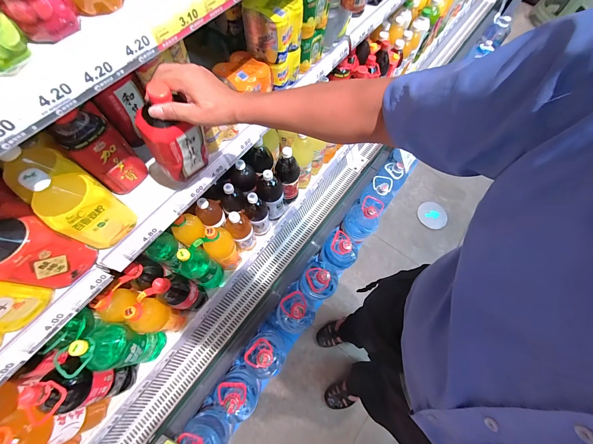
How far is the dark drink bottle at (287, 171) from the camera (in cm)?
91.7
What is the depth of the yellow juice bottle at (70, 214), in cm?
44.7
